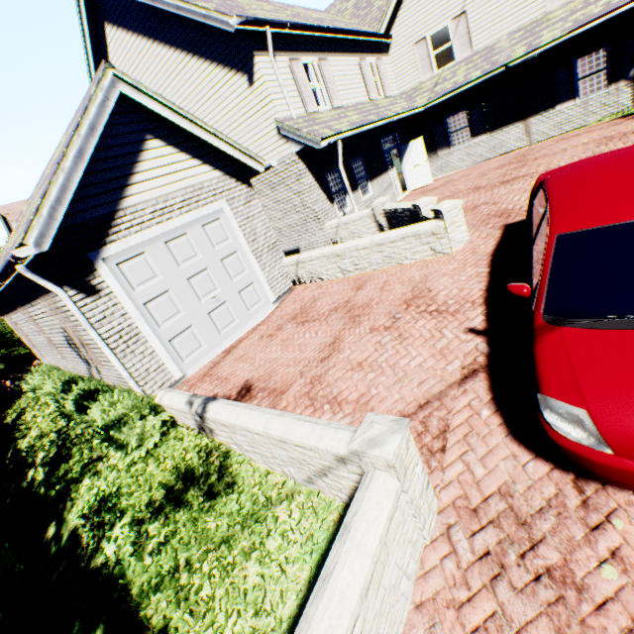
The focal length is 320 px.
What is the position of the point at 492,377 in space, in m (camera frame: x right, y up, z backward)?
(2.34, -0.81, -4.23)

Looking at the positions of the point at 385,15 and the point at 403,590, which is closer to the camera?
the point at 403,590

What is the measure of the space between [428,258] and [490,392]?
3678 millimetres

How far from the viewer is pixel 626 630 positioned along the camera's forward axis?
89.1 inches

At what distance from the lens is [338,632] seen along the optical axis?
7.13 ft

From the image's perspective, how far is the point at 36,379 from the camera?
10555 millimetres

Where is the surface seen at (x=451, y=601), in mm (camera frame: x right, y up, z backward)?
(1190, -2525, -2811)

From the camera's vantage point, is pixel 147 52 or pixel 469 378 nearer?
pixel 469 378

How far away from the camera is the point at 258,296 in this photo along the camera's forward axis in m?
8.82

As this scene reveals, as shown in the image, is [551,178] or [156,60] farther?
[156,60]

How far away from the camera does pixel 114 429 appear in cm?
598

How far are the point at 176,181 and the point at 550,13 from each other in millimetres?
15674

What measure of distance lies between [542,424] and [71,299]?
716 cm

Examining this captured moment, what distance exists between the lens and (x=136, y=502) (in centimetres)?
522

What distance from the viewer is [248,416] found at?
4348mm

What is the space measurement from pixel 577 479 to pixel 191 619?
4.42 metres

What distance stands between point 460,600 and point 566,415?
188cm

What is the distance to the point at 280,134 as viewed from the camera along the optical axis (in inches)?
396

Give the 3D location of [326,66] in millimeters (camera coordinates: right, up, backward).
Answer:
(342, 9099, -11531)

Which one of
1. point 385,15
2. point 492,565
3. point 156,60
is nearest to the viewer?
point 492,565

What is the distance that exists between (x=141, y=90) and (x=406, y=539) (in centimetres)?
836

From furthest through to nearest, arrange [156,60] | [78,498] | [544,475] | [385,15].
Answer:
[385,15]
[156,60]
[78,498]
[544,475]

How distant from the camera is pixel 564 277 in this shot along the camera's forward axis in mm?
3275
